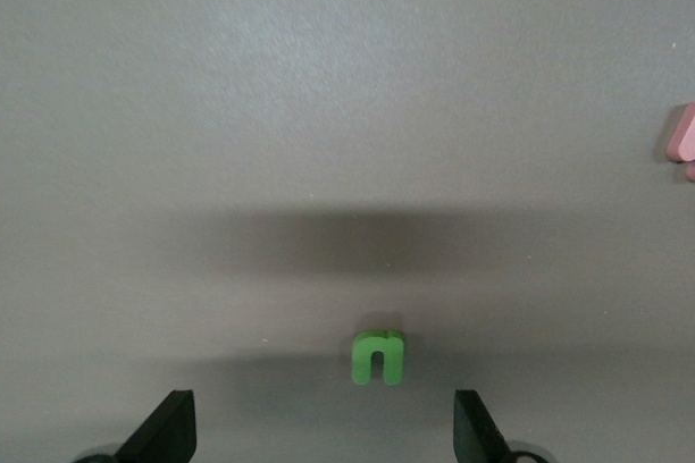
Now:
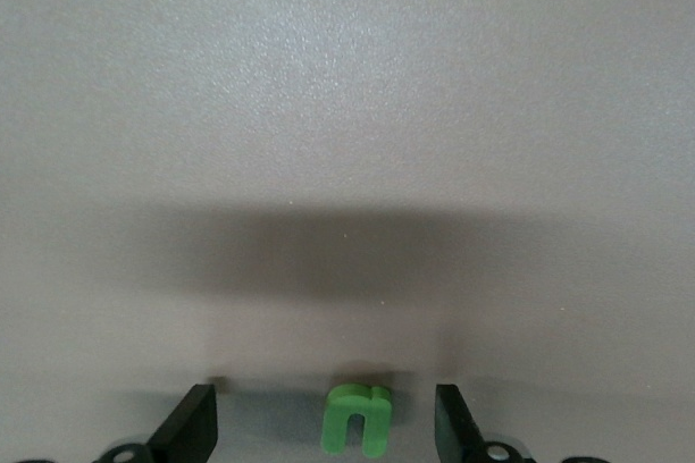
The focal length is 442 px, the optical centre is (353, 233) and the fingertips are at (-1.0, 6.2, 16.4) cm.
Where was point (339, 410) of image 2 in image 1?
[364, 349]
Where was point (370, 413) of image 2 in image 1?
[388, 350]
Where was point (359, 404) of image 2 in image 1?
[379, 343]
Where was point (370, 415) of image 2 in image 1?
[388, 352]
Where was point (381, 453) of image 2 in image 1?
[398, 380]
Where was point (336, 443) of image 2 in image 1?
[364, 376]
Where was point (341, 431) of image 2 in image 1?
[366, 367]
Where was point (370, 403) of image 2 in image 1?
[387, 342]
